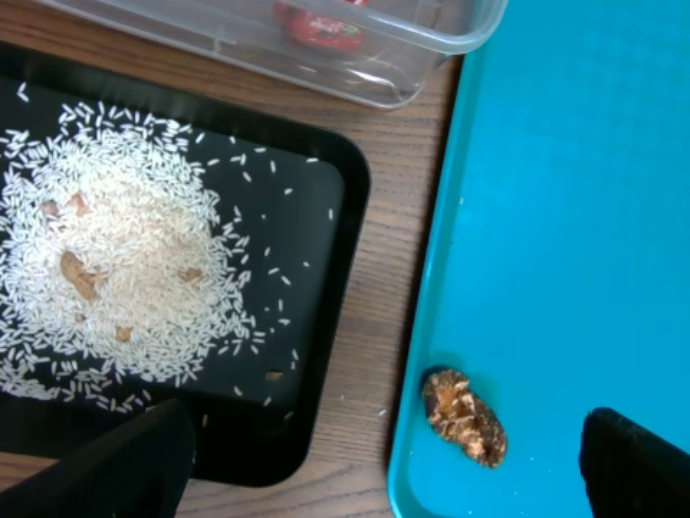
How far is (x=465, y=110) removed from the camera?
0.27m

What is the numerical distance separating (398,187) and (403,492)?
0.19 meters

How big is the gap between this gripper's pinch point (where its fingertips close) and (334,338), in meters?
0.17

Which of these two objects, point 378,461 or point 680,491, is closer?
point 680,491

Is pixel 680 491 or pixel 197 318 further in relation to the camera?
pixel 197 318

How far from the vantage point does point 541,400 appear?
0.952 feet

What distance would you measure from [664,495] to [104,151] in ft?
0.92

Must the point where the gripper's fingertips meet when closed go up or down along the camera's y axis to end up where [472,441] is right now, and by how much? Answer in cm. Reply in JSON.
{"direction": "down", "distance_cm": 7.0}

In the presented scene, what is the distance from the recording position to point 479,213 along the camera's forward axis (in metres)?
0.28

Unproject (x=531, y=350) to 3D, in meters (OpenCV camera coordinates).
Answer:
(0.119, 0.058, 0.287)

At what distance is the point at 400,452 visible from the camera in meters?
0.28

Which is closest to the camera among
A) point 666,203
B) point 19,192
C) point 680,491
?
point 680,491

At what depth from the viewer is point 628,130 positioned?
28.2 cm

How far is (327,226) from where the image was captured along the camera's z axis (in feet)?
0.90

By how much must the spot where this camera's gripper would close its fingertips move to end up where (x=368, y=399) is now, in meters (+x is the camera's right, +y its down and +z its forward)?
(0.007, 0.052, 0.190)

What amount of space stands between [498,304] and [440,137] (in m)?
0.11

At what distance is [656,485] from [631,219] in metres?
0.27

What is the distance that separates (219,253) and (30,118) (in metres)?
0.12

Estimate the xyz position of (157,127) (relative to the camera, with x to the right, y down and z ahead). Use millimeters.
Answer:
(-101, -71, 263)

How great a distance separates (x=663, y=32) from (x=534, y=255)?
0.17m

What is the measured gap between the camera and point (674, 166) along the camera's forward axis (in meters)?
0.28

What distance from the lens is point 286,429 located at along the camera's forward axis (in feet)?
0.91

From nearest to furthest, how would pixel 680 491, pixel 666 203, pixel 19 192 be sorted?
pixel 680 491 → pixel 19 192 → pixel 666 203

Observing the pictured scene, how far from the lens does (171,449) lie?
0.295 feet

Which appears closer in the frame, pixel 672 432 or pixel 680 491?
pixel 680 491

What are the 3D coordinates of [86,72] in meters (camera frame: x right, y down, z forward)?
(-0.130, -0.094, 0.249)

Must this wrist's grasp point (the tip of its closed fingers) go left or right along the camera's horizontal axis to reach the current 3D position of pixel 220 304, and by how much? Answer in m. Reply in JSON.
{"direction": "left", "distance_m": 0.078}
